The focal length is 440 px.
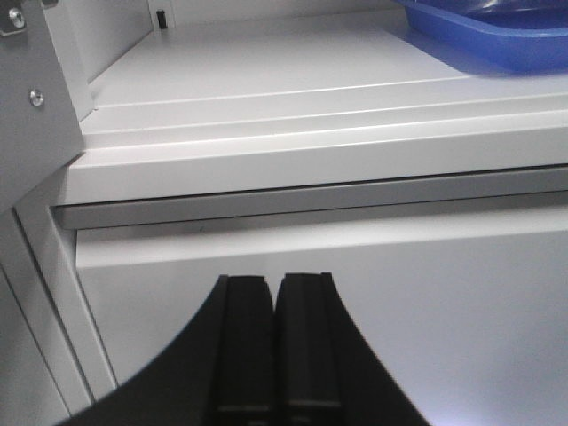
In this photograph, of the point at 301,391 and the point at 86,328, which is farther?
the point at 86,328

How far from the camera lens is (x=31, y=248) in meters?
0.258

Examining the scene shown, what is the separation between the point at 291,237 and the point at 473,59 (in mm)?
202

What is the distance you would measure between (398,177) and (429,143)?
0.080 feet

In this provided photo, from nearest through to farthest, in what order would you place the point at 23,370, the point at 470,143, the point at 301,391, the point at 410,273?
the point at 301,391 < the point at 470,143 < the point at 410,273 < the point at 23,370

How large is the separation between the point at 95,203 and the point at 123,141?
39 mm

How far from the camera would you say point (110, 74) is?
0.395 m

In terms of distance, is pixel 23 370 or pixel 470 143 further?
pixel 23 370

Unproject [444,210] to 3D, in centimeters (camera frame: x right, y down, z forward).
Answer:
(10.1, 1.0, 26.1)

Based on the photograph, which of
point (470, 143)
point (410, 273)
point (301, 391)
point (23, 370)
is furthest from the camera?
point (23, 370)

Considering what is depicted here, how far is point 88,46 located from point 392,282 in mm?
307

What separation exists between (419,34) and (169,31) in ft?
1.076

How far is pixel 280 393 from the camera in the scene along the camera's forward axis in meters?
0.074

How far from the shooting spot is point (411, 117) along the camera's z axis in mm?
252

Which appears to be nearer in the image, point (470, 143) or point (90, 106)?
point (470, 143)

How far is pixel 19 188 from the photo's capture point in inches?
7.69

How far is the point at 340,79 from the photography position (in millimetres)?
327

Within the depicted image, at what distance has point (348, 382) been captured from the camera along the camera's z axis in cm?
7.3

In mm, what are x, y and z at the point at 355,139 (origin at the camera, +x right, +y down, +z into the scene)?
(44, -29, 238)

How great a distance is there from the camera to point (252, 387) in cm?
7.5

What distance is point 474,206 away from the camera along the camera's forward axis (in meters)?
0.261

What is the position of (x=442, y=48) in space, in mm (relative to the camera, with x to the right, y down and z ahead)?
(142, -122, 373)

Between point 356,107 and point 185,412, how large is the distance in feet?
0.734
